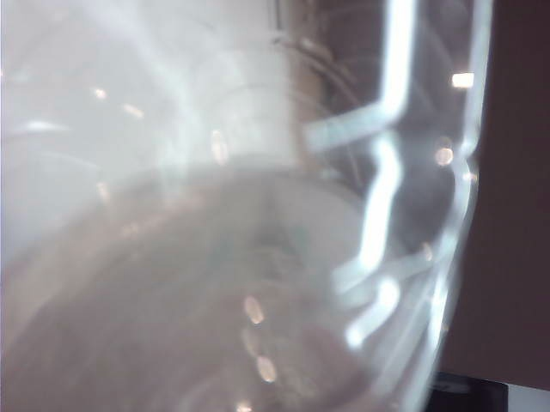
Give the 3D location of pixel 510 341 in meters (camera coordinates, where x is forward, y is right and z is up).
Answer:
(0.449, 0.265, -0.156)

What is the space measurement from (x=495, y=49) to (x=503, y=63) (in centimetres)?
1.6

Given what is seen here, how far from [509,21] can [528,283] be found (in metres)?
0.28

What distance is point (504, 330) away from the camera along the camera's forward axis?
451 millimetres

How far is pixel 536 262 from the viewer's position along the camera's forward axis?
1.388ft

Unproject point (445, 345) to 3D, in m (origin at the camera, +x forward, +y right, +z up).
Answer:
(0.485, 0.204, -0.174)

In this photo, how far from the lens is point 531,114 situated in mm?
401

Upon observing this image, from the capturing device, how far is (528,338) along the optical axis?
0.44 meters

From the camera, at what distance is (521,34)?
391 mm

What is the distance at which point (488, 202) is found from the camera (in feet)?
1.42

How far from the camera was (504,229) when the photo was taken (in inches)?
17.01

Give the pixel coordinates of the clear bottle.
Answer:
(214,258)

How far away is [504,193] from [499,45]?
0.15 meters

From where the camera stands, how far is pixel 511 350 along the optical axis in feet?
1.48

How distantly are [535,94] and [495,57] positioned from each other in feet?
0.18
